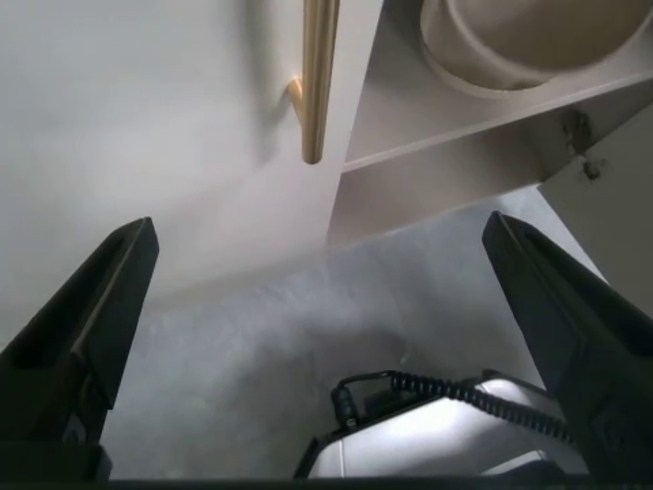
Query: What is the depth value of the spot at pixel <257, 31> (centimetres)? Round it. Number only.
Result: 16
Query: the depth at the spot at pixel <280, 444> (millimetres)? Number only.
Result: 729
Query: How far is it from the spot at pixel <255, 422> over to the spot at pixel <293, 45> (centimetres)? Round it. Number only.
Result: 68
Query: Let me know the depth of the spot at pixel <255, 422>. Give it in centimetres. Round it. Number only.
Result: 73
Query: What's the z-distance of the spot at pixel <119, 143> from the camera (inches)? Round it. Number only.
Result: 8
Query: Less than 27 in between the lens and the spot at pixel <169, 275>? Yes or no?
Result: yes
